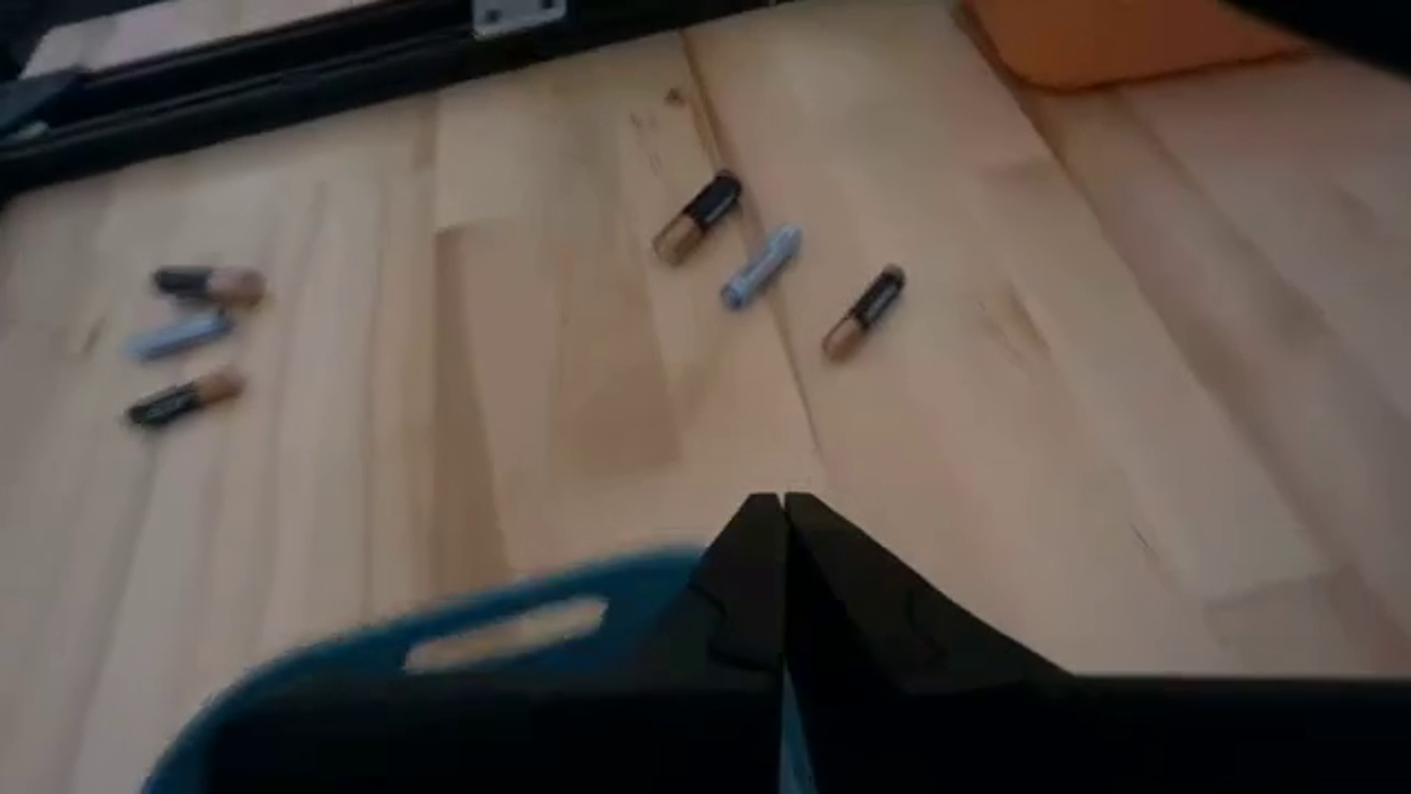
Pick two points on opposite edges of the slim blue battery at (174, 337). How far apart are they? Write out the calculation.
Physical size: about 4.7 cm
Endpoints: (130, 352), (231, 318)
Apparent size = sqrt((231 - 130)^2 + (352 - 318)^2) = 107 px
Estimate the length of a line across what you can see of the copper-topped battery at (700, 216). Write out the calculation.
Physical size: about 4.8 cm
Endpoints: (660, 257), (737, 181)
Apparent size = sqrt((737 - 660)^2 + (257 - 181)^2) = 108 px
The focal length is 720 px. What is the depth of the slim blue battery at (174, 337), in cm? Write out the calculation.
Distance from the camera = focal length * physical size / apparent size = 720 * 4.7 / 107 = 31.6 cm
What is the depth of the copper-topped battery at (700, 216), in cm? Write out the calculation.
Distance from the camera = focal length * physical size / apparent size = 720 * 4.8 / 108 = 32.0 cm
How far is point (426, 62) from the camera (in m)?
0.386
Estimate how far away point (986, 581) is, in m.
0.217
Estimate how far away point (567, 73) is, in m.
0.386
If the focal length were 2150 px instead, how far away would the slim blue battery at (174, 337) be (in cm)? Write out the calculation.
Distance from the camera = focal length * physical size / apparent size = 2150 * 4.7 / 107 = 94.4 cm
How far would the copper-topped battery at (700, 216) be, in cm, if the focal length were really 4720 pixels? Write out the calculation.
Distance from the camera = focal length * physical size / apparent size = 4720 * 4.8 / 108 = 209.8 cm
